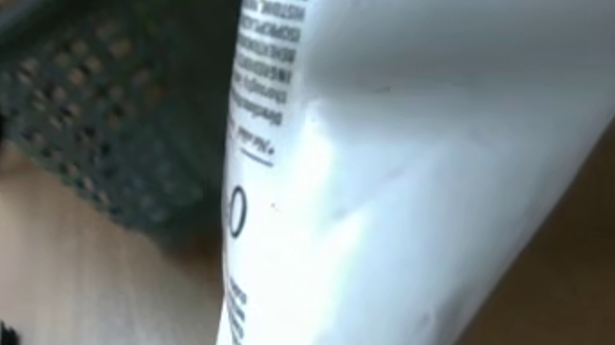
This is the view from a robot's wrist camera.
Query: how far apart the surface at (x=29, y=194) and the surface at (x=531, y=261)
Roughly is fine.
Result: Around 66 cm
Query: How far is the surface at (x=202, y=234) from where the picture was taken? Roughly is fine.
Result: Around 59 cm
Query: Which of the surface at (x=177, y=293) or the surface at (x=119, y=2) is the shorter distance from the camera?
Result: The surface at (x=119, y=2)
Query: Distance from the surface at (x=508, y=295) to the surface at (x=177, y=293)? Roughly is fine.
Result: Around 30 cm
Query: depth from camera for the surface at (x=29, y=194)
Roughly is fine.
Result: Around 80 cm
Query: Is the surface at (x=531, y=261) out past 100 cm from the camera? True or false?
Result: False
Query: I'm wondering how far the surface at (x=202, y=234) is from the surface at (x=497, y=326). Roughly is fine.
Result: Around 31 cm
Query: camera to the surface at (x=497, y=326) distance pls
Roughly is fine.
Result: Around 40 cm
